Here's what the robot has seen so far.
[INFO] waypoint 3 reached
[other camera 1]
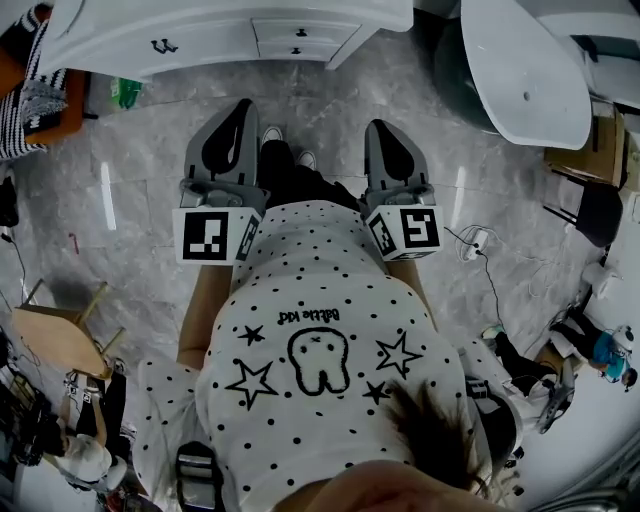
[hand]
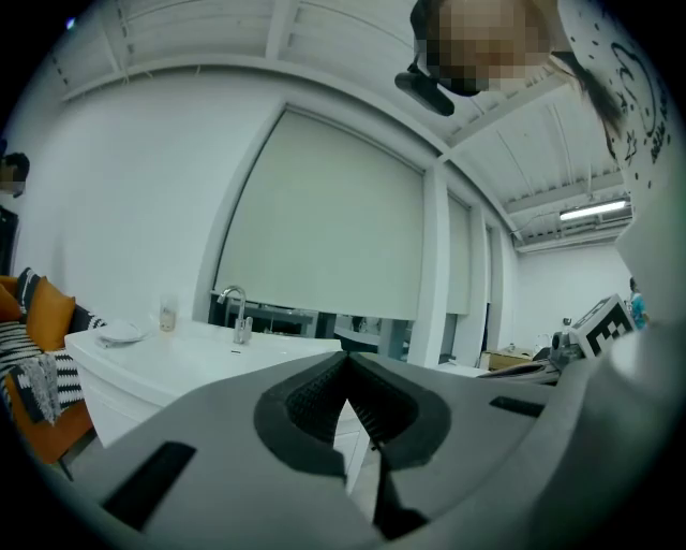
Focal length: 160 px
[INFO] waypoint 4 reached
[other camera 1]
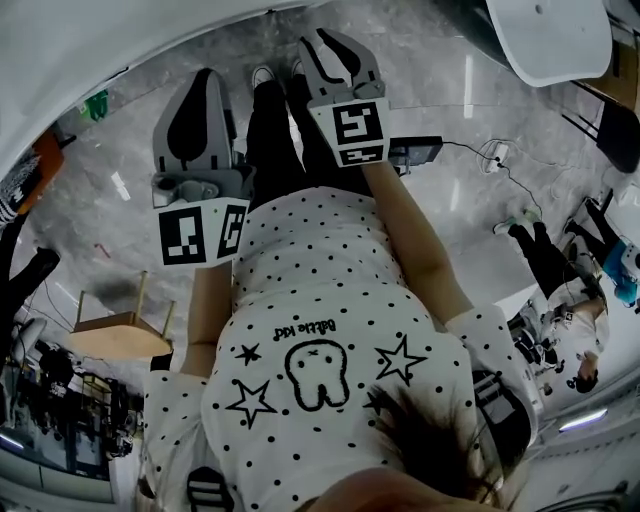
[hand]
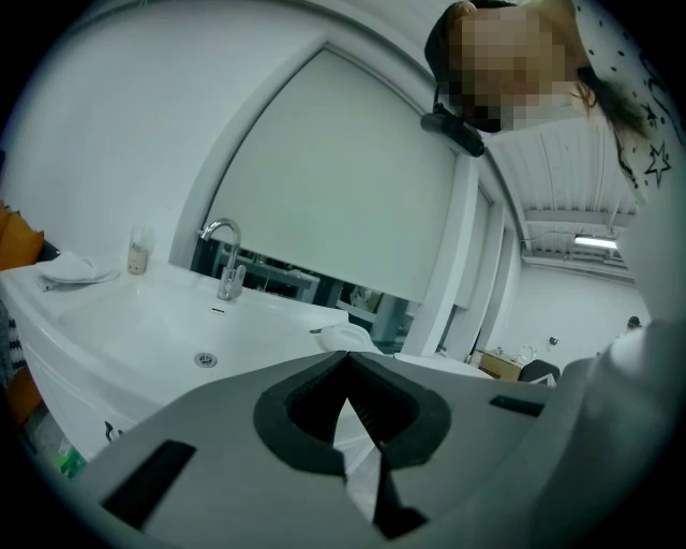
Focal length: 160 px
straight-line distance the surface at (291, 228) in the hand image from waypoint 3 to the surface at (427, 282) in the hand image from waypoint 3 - 116.2 cm
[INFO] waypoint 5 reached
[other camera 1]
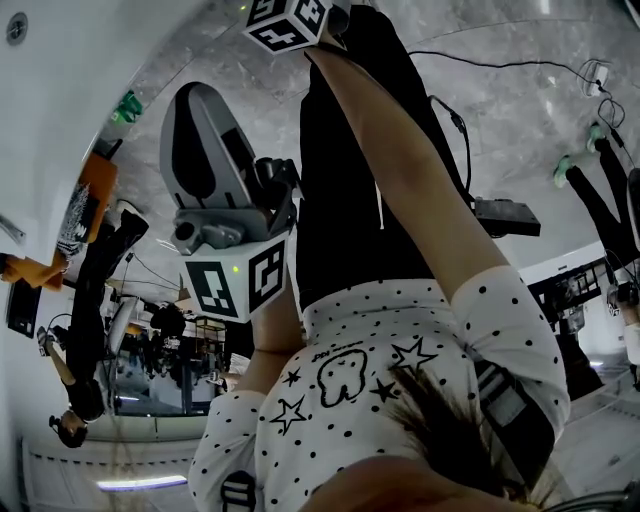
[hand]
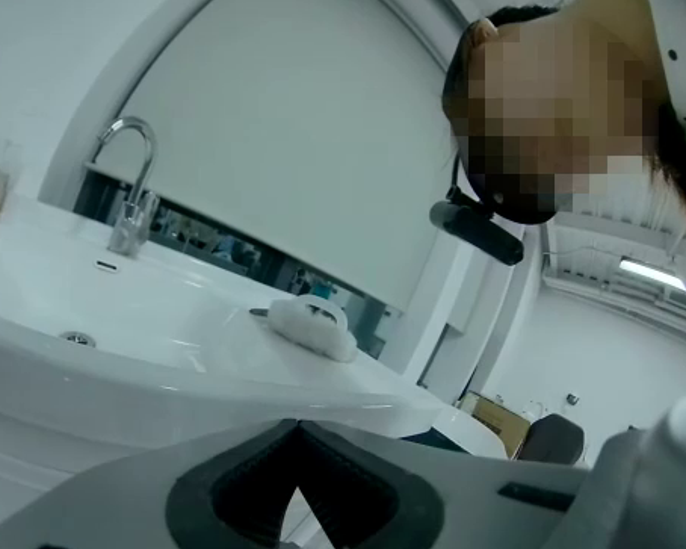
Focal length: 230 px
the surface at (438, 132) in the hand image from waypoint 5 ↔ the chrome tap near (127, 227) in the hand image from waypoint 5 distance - 153.1 cm
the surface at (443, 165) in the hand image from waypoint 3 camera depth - 144.8 cm
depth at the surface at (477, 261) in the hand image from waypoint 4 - 163.6 cm
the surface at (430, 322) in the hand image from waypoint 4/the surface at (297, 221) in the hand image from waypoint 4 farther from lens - The surface at (430, 322) in the hand image from waypoint 4
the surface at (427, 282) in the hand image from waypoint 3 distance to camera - 130.5 cm
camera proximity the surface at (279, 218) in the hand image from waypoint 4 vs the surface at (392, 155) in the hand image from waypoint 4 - The surface at (279, 218) in the hand image from waypoint 4
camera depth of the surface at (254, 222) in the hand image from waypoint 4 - 67.9 cm
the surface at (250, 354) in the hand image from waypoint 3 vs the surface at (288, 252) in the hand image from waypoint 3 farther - The surface at (288, 252) in the hand image from waypoint 3
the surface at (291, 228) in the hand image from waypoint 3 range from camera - 96.9 cm
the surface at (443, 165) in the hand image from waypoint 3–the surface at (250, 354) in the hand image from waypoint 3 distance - 235.4 cm
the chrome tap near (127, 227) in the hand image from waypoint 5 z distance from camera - 32.8 cm
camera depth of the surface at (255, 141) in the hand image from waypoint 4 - 60.0 cm
